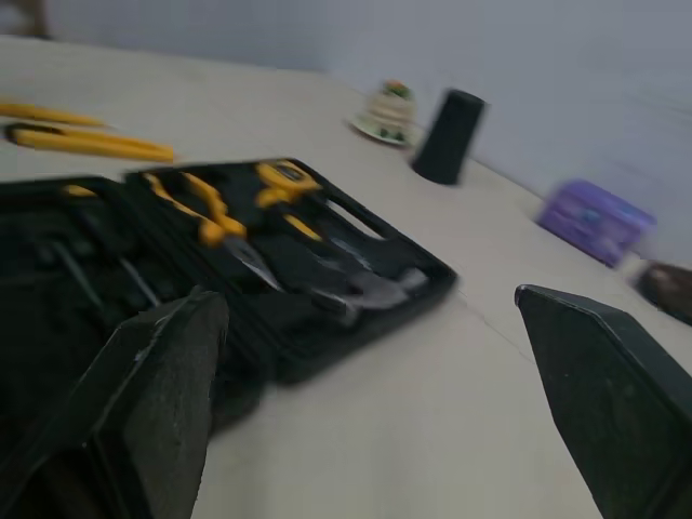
Question: the spot at pixel (135, 355) further from lens than the spot at pixel (293, 269)
Return a boolean.
Answer: False

Question: the spot at pixel (210, 372) further from lens than the spot at pixel (641, 289)
Return a boolean.
Answer: False

Question: the spot at pixel (147, 204) further from lens than the spot at pixel (583, 238)
Return a boolean.
Answer: False

Question: Range to the spot at pixel (397, 298)? (Unit: mm) Reply in plain English.
Answer: Roughly 303 millimeters from the viewpoint.

Question: How much is the distance from the spot at pixel (210, 372) to the spot at pixel (293, 269)? (Unit: mm) Reply in plain English.
Answer: My estimate is 214 millimeters.

